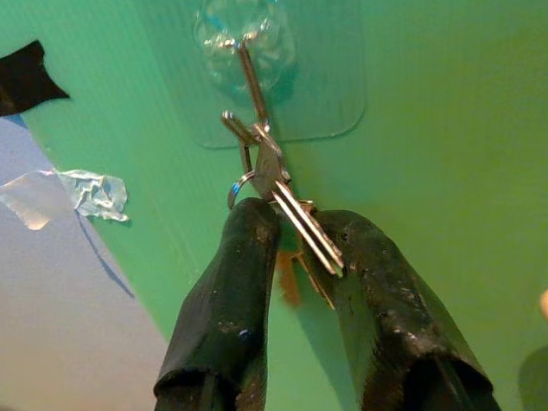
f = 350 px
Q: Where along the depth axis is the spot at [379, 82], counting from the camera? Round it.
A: 0.09 meters
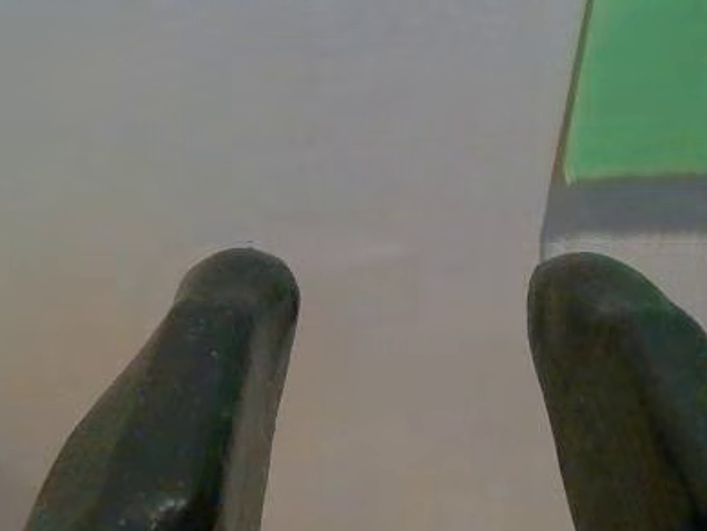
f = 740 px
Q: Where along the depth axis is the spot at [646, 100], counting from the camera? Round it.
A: 0.29 meters
